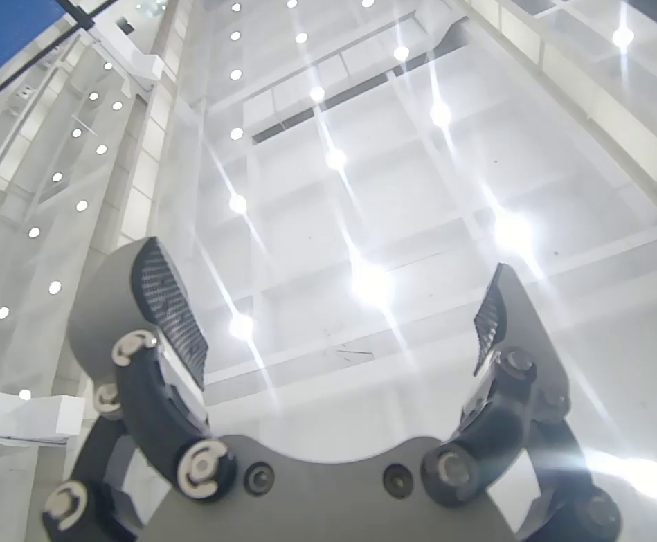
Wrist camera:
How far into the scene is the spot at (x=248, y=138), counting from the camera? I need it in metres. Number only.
5.49
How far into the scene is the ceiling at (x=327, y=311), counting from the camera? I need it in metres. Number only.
4.12
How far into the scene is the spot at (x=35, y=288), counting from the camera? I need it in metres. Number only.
5.10
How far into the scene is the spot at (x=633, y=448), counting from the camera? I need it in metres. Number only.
2.56
